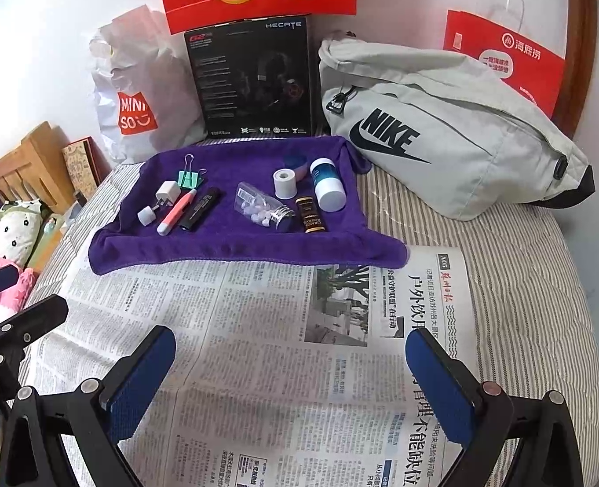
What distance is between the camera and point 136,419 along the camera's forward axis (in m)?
0.062

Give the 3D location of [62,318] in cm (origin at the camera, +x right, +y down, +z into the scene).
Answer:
(-14.0, 4.4, 11.0)

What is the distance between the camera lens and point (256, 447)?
0.563ft

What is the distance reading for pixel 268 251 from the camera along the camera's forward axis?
28.5 centimetres

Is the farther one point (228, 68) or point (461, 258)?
point (228, 68)

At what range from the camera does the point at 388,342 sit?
23.1 centimetres

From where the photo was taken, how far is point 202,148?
1.353 feet

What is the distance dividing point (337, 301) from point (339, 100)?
1.036 feet

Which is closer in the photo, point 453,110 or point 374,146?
point 453,110

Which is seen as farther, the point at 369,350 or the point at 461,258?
the point at 461,258

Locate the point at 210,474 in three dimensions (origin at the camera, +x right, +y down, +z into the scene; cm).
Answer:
(-7.2, 19.0, 15.3)

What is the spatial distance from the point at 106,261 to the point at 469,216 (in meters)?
0.497

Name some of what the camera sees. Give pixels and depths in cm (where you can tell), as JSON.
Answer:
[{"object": "purple towel", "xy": [241, 242], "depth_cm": 27.9}, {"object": "clear pill bottle", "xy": [261, 207]}, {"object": "blue-and-white bottle", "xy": [327, 184], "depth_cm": 32.1}, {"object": "small dark vial", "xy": [309, 215], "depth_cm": 32.2}]

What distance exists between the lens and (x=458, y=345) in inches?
8.60

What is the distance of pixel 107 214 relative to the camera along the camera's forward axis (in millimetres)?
384

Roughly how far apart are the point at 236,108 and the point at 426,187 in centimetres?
34.8

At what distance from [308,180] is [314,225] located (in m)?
0.099

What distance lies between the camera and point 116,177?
18.00 inches
